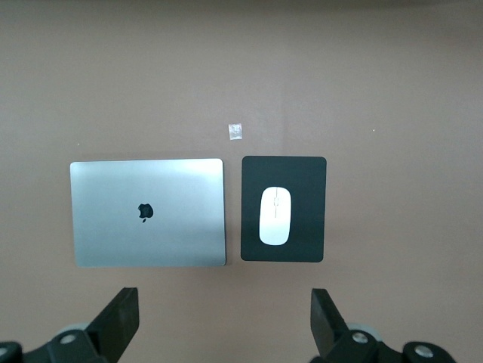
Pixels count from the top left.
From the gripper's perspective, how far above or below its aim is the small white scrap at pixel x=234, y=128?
Up: 13.6 centimetres
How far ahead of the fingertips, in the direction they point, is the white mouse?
41.0 centimetres
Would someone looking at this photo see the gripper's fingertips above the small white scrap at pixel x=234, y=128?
No
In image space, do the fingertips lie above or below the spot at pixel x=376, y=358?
Above
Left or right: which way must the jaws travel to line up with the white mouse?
Right
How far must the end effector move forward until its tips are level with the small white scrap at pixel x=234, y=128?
41.5 centimetres
